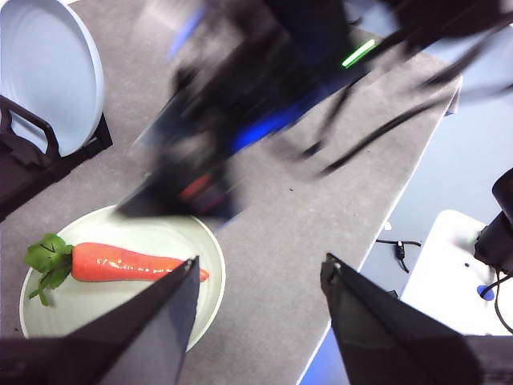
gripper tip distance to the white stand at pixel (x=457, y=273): 0.388 m
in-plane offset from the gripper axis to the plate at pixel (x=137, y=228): left by 0.149 m, down by 0.121 m
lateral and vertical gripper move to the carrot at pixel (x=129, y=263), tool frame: left by 0.144 m, down by 0.138 m
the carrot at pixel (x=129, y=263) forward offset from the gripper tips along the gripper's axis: 0.237 m
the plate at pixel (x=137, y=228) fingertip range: 0.344 m
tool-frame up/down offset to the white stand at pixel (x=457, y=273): down by 0.169 m
